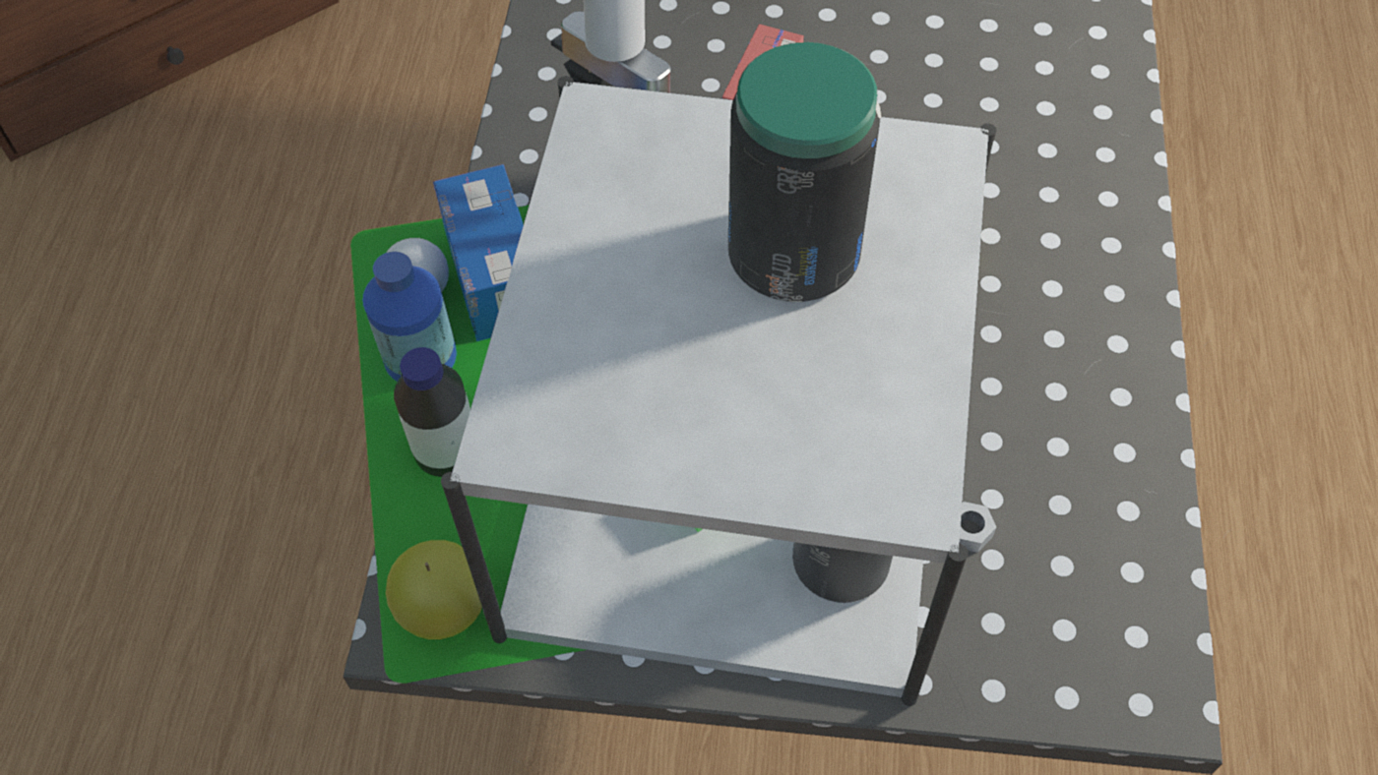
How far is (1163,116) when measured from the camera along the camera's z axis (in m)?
2.35

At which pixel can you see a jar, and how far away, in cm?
(800,169), 82.3 cm

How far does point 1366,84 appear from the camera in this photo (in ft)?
7.83

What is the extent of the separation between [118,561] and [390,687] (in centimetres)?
103.0

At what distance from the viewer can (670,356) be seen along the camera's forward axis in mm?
917

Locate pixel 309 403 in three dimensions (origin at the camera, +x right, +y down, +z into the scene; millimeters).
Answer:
(-548, 23, 2074)

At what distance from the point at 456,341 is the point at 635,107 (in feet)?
0.97

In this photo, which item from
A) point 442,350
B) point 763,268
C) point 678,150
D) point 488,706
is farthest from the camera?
point 488,706

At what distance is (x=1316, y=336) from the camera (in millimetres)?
2116

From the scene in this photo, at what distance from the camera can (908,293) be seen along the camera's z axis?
941 mm

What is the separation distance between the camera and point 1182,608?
1082mm

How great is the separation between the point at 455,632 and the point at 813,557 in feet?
0.88

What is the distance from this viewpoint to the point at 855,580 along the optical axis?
1.03m

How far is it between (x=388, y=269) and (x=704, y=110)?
0.28 meters

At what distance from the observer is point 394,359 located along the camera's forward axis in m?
1.17

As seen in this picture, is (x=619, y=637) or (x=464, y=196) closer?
(x=619, y=637)

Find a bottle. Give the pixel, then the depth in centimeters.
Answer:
(431, 409), 107.2 centimeters

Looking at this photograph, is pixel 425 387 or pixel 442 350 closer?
pixel 425 387

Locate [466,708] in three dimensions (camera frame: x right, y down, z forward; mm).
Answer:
(-284, 409, 1826)
